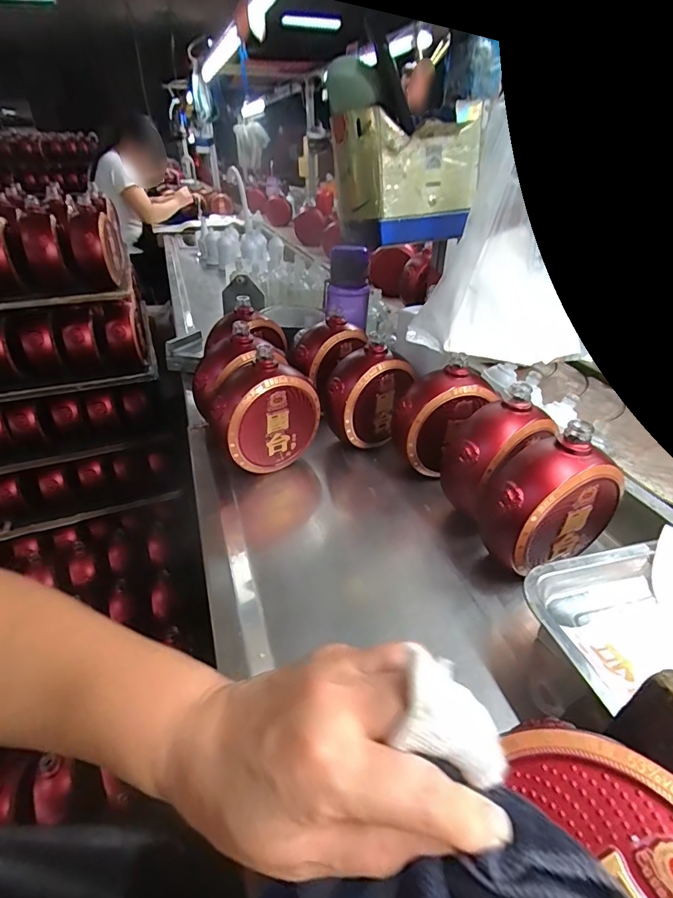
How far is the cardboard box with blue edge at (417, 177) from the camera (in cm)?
55.9
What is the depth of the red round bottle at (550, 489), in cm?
43.0
